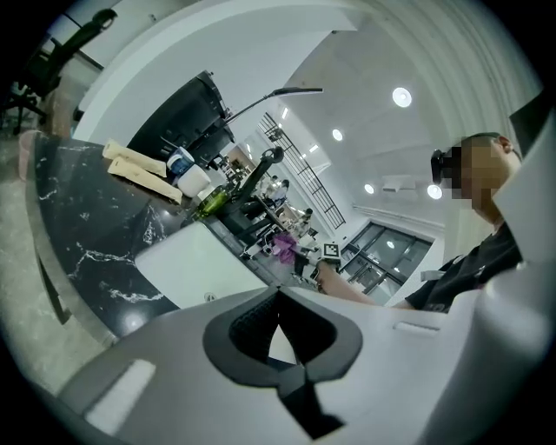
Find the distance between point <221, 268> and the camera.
About 337mm.

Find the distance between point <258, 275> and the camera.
About 496mm.

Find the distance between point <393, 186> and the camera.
About 3819mm.

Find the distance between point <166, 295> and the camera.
About 145mm.

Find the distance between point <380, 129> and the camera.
About 3030mm.

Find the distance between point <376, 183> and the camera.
About 4758mm.

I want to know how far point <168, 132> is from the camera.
About 701mm.

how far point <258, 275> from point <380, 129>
About 5387mm.

